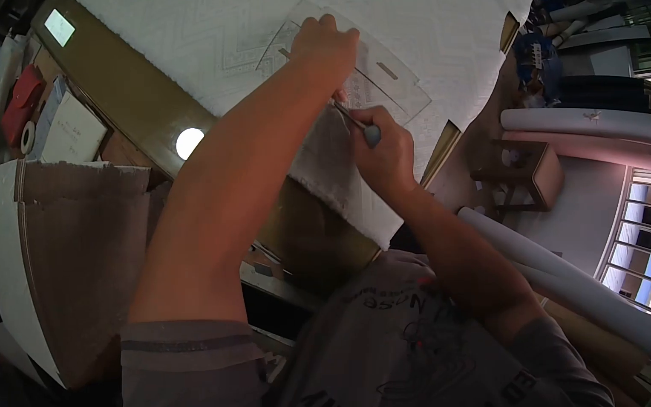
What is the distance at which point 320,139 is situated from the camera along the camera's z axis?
0.384 metres

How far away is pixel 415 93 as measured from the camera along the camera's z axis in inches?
15.48

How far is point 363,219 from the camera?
1.337 feet

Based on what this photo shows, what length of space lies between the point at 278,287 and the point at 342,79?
0.332m

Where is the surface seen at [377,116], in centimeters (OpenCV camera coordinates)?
(6.2, -10.6, 30.0)

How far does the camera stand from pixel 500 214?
1.464 m

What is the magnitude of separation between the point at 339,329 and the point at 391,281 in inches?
5.06

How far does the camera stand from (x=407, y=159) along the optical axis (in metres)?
0.312

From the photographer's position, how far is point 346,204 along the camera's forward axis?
15.71 inches

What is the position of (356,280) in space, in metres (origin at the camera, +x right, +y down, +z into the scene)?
(0.046, 0.116, 0.382)

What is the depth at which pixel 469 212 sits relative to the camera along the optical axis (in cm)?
138.5

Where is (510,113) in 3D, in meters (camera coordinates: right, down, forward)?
(1.249, -0.608, 1.364)

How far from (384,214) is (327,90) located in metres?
0.237

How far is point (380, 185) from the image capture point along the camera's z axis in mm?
324

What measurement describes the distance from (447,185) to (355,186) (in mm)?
1181

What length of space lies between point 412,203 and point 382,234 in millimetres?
120

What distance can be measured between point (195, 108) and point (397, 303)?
393 mm

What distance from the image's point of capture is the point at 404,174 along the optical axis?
309 mm
